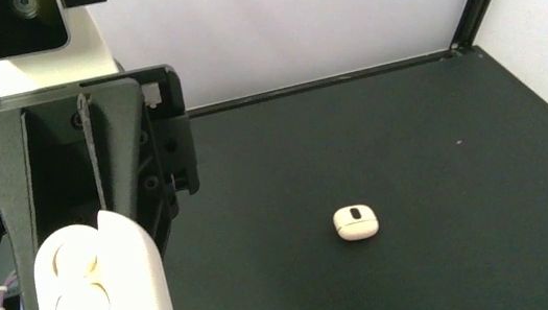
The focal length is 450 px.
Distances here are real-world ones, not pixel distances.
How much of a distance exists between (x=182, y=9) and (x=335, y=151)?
315 millimetres

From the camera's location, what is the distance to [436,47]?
37.27 inches

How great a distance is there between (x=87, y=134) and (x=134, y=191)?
28 mm

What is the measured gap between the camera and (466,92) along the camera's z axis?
2.623 ft

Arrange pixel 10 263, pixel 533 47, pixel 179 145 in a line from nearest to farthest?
pixel 179 145
pixel 10 263
pixel 533 47

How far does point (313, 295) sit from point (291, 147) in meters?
0.237

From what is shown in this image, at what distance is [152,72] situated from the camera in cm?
19.1

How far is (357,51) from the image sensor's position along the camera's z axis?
873 mm

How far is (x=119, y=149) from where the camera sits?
15.3 centimetres

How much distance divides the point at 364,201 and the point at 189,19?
0.377 meters

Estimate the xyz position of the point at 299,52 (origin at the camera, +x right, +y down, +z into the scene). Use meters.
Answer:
(0.043, -0.185, 0.820)

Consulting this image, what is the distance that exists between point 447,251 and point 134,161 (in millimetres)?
520

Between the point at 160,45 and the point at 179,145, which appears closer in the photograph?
the point at 179,145

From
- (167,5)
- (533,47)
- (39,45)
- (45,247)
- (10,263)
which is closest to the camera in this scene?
(45,247)

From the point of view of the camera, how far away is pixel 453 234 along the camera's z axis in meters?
0.602

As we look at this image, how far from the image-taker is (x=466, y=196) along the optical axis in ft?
2.117

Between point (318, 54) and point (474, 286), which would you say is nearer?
point (474, 286)

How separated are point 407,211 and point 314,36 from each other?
35.5cm

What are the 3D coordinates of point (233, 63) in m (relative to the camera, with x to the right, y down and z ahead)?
(-0.072, -0.159, 0.778)

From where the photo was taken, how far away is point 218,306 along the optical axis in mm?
520

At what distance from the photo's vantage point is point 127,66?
700 millimetres

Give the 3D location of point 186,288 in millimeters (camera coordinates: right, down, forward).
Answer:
(-105, 159, 533)

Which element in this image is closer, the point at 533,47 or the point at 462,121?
the point at 462,121
